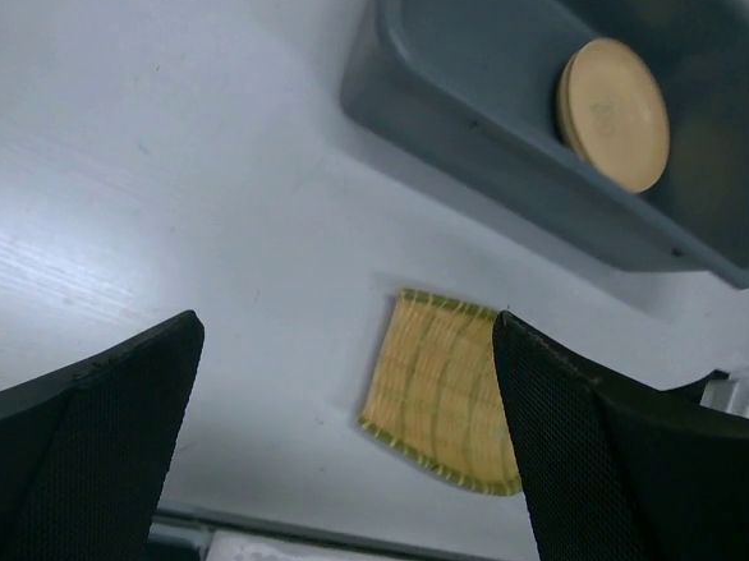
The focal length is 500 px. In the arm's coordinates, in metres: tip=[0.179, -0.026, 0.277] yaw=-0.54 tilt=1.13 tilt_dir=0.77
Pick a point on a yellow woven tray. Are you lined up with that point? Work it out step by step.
Yellow woven tray: at (433, 407)
Going straight down, the gripper lands at: (186, 337)
Error right in the image ~ 0.225 m
Error up in the image ~ -0.060 m
Image right, in the arm's axes = (cos(yaw), sin(yaw)) = (cos(-0.54), sin(-0.54)) = (0.858, -0.514)
Image up, in the arm's axes = (-sin(yaw), cos(yaw)) = (0.514, 0.858)
Move = error right * image right + error up * image up = 0.225 * (0.858, -0.514) + (-0.060) * (0.514, 0.858) = (0.162, -0.167) m
Goal = tip + move = (0.179, -0.026) + (0.162, -0.167) = (0.341, -0.193) m
Distance to move = sqrt(0.162**2 + (-0.167)**2) = 0.233 m
Lined up (within 0.02 m)? 0.233 >= 0.02, so no
